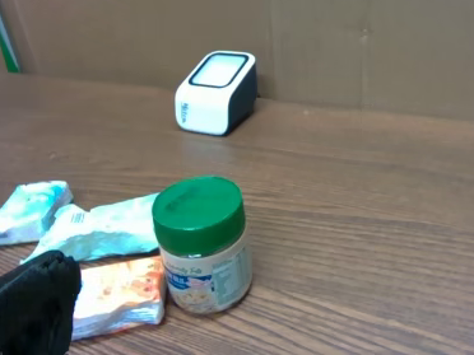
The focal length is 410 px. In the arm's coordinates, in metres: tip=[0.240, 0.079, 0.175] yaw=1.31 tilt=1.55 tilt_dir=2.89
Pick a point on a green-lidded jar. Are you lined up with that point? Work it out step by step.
Green-lidded jar: at (198, 209)
Where the gripper would land if it went straight down: below the picture
Error right in the picture: about -0.072 m
Error up in the picture: about 0.167 m
Picture right, in the arm's axes = (cos(yaw), sin(yaw)) = (cos(1.31), sin(1.31)) = (0.258, 0.966)
Picture up, in the arm's axes = (-sin(yaw), cos(yaw)) = (-0.966, 0.258)
Move = error right * picture right + error up * picture up = -0.072 * (0.258, 0.966) + 0.167 * (-0.966, 0.258) = (-0.180, -0.026) m
New position = tip + move = (0.240, 0.079) + (-0.180, -0.026) = (0.060, 0.053) m
Distance to move = sqrt((-0.180)^2 + (-0.026)^2) = 0.182 m
Lined up (within 0.02 m)? 0.182 >= 0.02, so no
